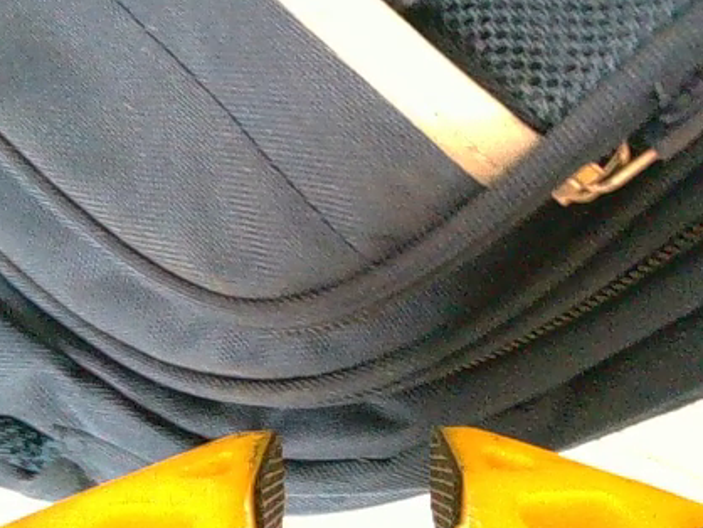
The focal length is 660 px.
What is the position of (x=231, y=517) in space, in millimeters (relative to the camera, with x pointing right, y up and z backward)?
(-12, -26, -69)

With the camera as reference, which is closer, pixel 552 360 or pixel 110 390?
pixel 552 360

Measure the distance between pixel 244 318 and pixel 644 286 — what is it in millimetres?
65

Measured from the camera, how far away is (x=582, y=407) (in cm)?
12.8

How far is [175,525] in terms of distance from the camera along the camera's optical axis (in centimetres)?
7.2

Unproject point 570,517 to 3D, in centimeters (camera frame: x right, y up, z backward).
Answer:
(2.4, -2.8, -7.5)

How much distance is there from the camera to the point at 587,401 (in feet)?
0.418

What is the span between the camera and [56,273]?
0.130m

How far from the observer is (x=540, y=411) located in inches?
5.05

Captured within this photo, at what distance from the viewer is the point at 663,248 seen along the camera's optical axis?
0.104 metres

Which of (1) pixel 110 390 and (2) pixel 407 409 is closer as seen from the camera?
(2) pixel 407 409

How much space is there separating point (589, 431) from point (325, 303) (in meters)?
0.064

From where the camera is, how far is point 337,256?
3.79 inches

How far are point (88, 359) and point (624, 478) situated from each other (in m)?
0.112

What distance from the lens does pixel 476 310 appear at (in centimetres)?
10.6

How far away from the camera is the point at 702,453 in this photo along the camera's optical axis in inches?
6.35

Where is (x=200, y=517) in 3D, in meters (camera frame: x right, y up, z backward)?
(-0.016, -0.026, -0.070)

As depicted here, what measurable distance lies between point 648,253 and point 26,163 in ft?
0.348

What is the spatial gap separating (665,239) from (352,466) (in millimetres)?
77

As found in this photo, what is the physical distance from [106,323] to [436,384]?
0.065 m
